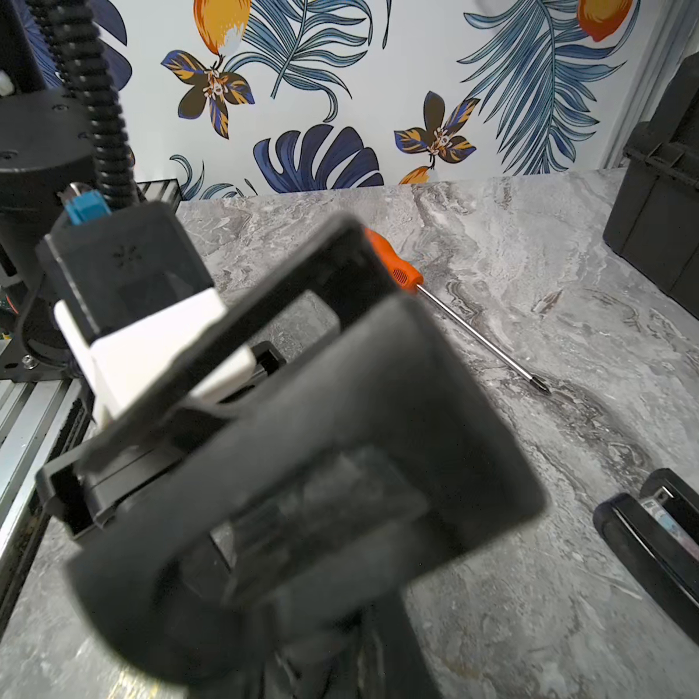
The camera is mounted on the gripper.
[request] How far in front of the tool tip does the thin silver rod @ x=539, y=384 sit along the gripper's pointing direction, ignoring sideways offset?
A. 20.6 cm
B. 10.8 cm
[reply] A. 20.6 cm
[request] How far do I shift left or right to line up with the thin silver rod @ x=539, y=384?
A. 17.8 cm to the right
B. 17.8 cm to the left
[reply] A. 17.8 cm to the right
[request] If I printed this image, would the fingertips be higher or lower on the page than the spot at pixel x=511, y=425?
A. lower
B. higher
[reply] A. lower
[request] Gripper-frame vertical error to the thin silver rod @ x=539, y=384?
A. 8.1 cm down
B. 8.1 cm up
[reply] A. 8.1 cm down
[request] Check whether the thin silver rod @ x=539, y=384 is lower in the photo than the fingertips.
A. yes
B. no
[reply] B. no
